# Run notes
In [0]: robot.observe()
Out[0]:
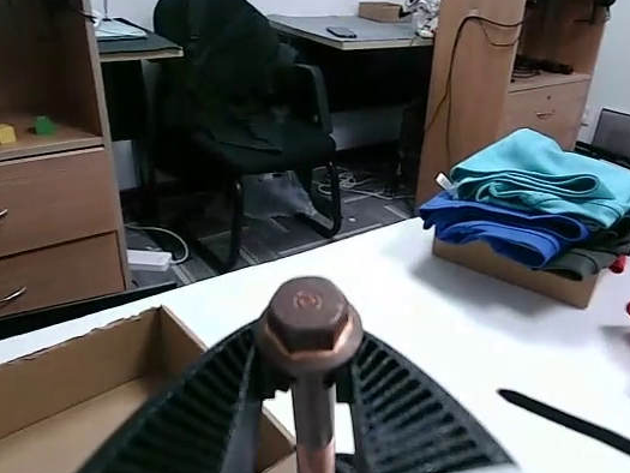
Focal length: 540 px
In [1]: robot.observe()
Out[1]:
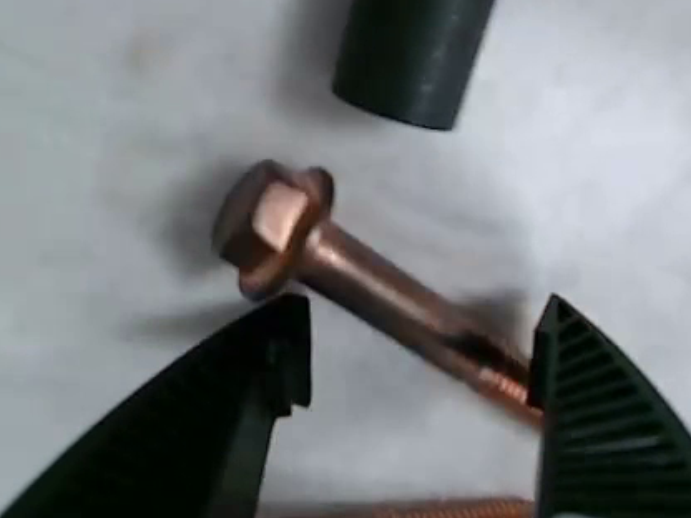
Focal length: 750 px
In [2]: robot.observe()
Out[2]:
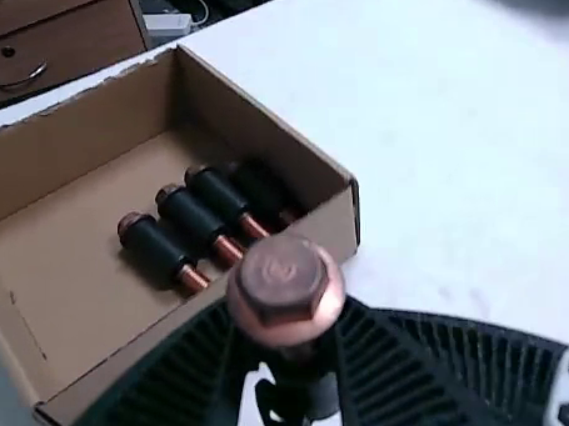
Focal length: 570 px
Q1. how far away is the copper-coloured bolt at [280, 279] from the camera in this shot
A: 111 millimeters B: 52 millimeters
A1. A

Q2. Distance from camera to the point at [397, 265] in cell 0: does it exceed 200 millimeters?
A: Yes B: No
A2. A

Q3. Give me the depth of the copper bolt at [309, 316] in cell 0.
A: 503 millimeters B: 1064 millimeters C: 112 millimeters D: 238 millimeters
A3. C

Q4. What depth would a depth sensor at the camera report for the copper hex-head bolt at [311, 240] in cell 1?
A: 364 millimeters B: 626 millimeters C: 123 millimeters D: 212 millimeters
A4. C

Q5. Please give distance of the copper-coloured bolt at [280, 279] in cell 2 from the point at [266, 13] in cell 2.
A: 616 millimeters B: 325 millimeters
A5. B

